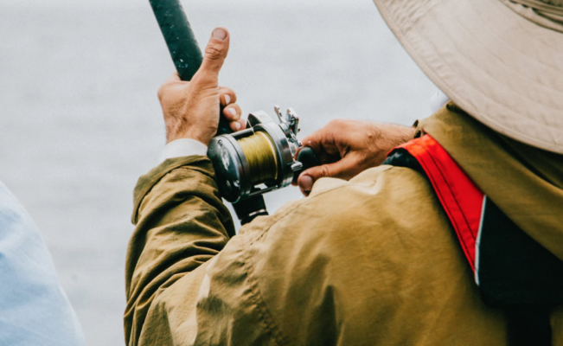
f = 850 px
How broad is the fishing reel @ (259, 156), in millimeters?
97 mm.
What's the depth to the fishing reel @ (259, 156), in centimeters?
105.0 cm.
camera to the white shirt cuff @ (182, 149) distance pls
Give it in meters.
1.050 m.
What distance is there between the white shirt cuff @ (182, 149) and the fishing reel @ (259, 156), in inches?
3.8 in.
